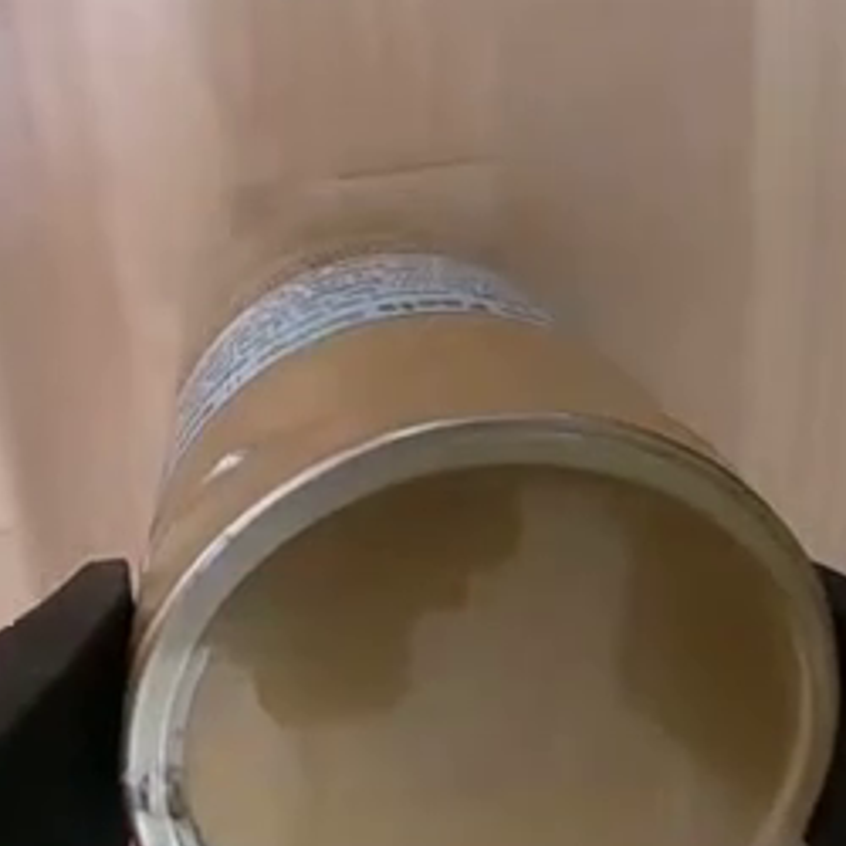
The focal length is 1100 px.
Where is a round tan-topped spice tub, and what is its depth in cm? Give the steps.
Pixel: (485, 695)
Opposite edges: (145, 618), (832, 680)
Apparent span = √((832 − 145)² + (680 − 618)²) = 690 px
Real span ≈ 5.4 cm
Depth = focal length × real span ÷ apparent span = 1100 × 5.4 ÷ 690 = 8.6 cm
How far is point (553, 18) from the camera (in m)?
0.184
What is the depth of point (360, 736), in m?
0.084
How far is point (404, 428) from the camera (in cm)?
7.6
